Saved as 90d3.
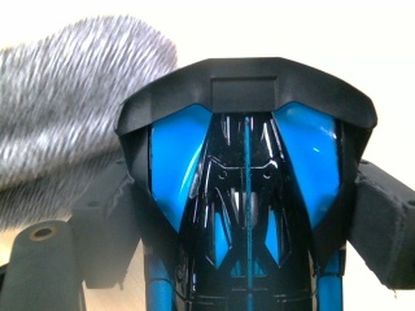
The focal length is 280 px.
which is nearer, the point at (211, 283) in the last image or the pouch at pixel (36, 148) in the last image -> the point at (211, 283) in the last image
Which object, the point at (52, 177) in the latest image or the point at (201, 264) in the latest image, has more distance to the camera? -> the point at (52, 177) in the latest image
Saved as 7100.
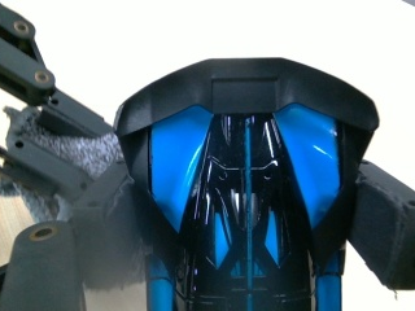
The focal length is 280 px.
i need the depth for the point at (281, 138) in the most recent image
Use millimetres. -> 72 millimeters
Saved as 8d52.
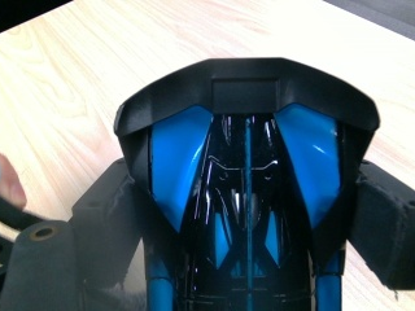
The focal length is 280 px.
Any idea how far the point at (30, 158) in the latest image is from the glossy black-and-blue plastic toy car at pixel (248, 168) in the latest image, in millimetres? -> 279 millimeters
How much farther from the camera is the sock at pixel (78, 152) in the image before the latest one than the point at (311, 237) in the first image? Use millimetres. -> 43 millimeters
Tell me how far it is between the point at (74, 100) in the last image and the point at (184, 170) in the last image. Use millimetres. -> 294 millimeters
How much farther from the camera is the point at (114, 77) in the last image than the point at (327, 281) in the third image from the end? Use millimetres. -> 263 millimeters
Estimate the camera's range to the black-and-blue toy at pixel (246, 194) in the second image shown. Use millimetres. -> 75 millimeters
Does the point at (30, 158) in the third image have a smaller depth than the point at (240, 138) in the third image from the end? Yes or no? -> no
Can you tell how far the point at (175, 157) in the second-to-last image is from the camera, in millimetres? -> 75 millimeters
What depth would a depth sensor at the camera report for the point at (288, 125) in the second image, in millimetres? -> 71 millimeters
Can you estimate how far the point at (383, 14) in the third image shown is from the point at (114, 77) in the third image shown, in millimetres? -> 1793 millimeters
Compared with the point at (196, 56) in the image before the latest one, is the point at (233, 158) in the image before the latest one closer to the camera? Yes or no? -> yes
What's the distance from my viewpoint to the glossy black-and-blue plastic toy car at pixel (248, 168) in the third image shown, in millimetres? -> 75 millimeters
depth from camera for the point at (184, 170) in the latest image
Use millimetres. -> 75 millimeters
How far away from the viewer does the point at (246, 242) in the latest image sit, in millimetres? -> 77 millimeters
